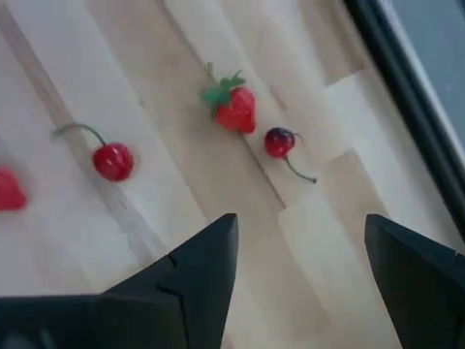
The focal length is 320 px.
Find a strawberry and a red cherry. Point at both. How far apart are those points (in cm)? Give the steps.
Strawberry: at (231, 100), depth ≈ 21.3 cm
Red cherry: at (112, 159), depth ≈ 20.3 cm
Difference across the image ≈ 8.5 cm
Depth difference = 21.3 − 20.3 = 1.0 cm
Straight-line distance = √(difference across the image² + depth difference²) = √(8.5² + 1.0²) = 8.6 cm
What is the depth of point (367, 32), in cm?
26.1
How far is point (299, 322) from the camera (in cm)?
24.6
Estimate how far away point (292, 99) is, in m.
0.25
